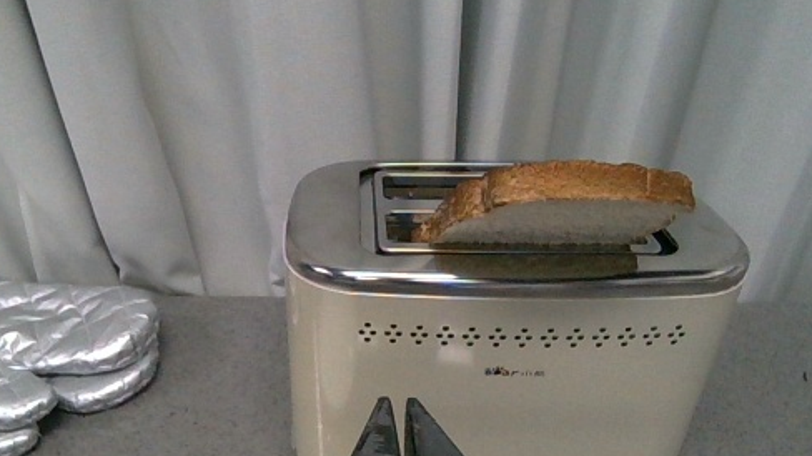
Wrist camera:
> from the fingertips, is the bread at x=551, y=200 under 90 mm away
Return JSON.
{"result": false}
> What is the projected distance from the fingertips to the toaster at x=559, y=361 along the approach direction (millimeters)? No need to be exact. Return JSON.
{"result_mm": 201}
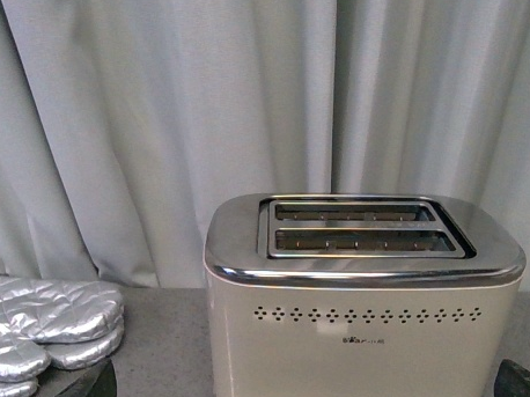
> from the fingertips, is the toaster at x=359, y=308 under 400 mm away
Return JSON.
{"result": true}
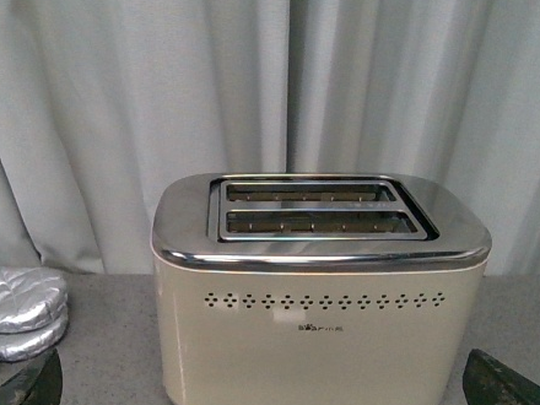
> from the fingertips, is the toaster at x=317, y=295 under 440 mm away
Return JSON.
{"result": true}
